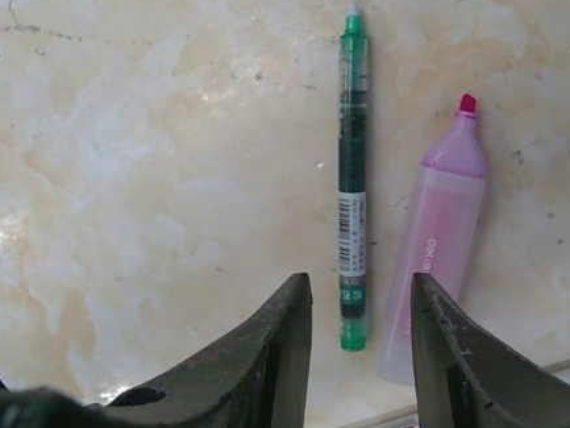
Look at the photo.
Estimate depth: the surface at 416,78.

about 18.7 cm

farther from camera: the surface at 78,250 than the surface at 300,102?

yes

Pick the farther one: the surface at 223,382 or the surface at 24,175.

the surface at 24,175

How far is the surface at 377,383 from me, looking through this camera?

about 21.6 cm

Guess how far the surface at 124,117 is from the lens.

about 21.3 cm

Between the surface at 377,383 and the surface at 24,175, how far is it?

about 15.3 cm

